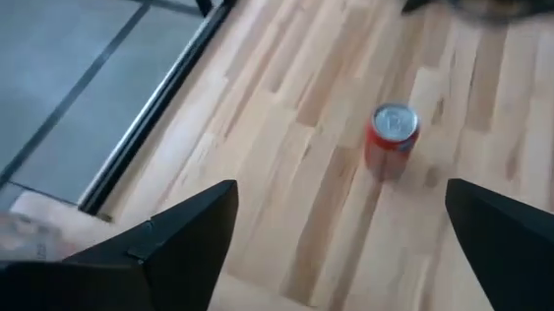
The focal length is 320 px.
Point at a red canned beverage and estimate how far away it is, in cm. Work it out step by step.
Pixel: (394, 123)
Opposite edges: (366, 131), (410, 150)
Size in pixels = sqrt((410 - 366)^2 + (150 - 131)^2) = 48 px
Physical size: about 6.0 cm
Depth = focal length * physical size / size in pixels = 320 * 6.0 / 48 = 40.0 cm
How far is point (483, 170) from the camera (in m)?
0.471
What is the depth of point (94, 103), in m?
1.724
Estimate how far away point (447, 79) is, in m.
0.548
